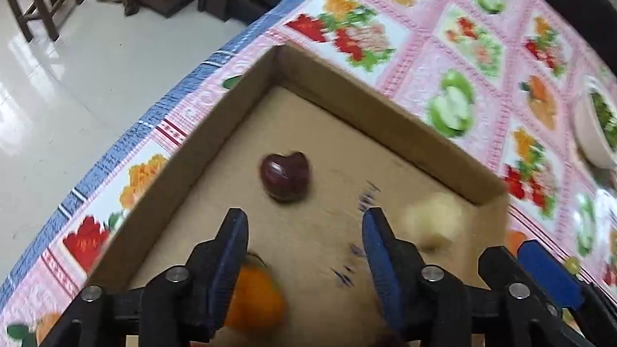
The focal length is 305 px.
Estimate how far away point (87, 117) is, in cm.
96.3
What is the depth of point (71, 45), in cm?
109.6
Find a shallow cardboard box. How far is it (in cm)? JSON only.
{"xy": [399, 130], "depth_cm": 20.0}
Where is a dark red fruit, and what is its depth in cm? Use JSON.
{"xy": [285, 176], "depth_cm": 16.5}
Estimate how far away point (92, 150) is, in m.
0.910
